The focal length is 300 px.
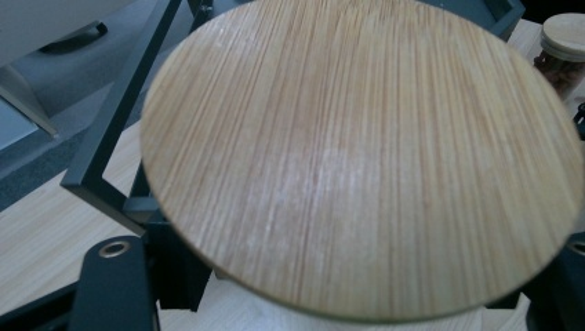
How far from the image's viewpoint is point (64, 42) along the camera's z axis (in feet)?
6.189

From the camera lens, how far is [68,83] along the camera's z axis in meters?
1.616

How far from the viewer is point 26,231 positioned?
1.096 ft

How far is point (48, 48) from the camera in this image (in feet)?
6.071

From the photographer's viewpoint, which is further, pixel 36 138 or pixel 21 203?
pixel 36 138

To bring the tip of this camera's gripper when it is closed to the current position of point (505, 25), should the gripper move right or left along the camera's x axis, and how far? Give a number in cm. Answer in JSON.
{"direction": "right", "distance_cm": 16.9}

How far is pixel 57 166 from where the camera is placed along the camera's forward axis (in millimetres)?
1274

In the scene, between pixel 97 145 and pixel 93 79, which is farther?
pixel 93 79

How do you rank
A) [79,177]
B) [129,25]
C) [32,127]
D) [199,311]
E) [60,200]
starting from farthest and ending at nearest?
[129,25] > [32,127] > [60,200] > [199,311] > [79,177]

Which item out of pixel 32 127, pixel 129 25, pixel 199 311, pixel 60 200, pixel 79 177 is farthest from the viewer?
pixel 129 25

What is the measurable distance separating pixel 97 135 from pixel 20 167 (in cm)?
153.8

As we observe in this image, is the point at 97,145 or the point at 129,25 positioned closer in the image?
the point at 97,145

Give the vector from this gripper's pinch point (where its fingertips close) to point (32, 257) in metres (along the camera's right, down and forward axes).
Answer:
(-0.285, 0.089, 0.201)

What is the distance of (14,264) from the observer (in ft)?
1.022

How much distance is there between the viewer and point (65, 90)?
158.0 cm

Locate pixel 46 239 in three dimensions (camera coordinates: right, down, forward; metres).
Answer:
(-0.270, 0.080, 0.325)

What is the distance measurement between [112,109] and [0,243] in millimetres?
276

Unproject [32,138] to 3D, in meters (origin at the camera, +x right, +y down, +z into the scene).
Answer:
(-1.209, -0.127, 1.379)

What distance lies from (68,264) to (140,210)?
206 millimetres

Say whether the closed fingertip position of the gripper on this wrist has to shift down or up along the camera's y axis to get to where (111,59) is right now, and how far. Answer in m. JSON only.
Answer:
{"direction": "up", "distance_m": 0.618}

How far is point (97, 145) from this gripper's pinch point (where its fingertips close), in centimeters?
13.5

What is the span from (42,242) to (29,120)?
1.337 meters

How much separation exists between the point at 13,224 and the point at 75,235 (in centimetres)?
8.7

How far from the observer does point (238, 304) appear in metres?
0.264

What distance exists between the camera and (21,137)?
1.312 meters

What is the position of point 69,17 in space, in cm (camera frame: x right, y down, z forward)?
(-95.3, -63.6, 126.9)

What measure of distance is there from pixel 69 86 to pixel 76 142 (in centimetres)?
47.0
